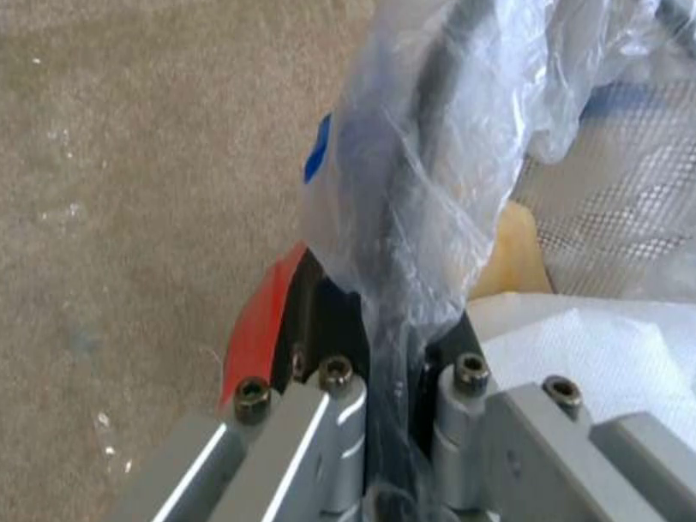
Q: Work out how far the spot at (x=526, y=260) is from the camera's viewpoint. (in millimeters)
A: 228 mm.
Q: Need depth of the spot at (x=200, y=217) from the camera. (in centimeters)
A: 45.5 cm.
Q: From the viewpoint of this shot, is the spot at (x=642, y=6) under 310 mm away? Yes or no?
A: Yes.
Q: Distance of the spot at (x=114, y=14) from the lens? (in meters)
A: 0.452 m.
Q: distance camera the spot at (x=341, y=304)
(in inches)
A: 4.3 in.
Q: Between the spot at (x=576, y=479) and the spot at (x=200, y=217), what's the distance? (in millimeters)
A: 442 mm.
